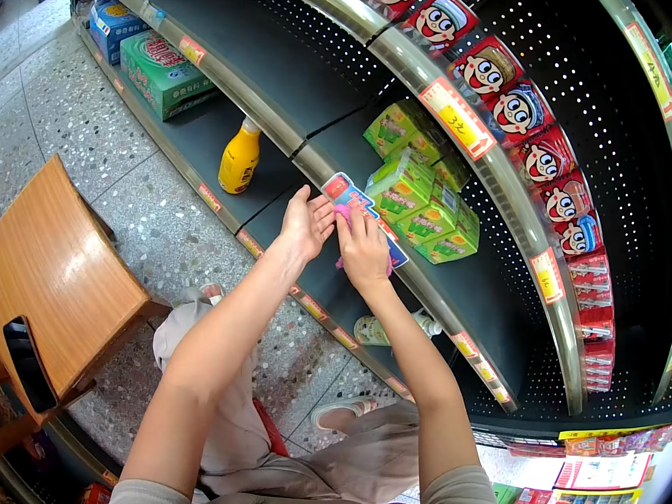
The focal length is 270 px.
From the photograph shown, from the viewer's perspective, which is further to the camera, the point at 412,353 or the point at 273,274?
the point at 412,353

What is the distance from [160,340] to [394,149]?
1.681 ft

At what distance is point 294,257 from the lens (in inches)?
13.53

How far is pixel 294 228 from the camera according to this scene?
354mm

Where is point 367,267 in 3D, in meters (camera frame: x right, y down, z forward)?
(0.050, 0.025, 0.422)

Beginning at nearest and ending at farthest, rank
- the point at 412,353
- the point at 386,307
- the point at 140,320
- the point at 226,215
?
1. the point at 412,353
2. the point at 386,307
3. the point at 140,320
4. the point at 226,215

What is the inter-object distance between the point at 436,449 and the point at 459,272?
37.8cm

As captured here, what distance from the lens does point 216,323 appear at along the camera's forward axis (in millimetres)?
266

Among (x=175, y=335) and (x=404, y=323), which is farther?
(x=404, y=323)

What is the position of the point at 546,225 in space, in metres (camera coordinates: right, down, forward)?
(0.297, -0.038, 0.293)

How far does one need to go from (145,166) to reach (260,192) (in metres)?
0.465

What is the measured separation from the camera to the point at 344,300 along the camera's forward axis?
806mm

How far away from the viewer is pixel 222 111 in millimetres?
745

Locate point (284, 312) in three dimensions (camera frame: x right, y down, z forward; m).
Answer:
(-0.167, 0.196, 0.856)

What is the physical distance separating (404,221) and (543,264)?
240mm

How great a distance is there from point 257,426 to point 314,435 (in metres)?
0.551

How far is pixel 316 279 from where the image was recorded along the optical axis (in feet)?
2.569

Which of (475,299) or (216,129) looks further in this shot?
(216,129)

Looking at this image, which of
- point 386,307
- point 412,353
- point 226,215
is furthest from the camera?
point 226,215

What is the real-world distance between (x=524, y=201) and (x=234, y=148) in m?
0.572

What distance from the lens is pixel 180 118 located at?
68.7cm

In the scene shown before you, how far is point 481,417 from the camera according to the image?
27.18 inches

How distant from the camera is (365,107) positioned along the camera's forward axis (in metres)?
0.555
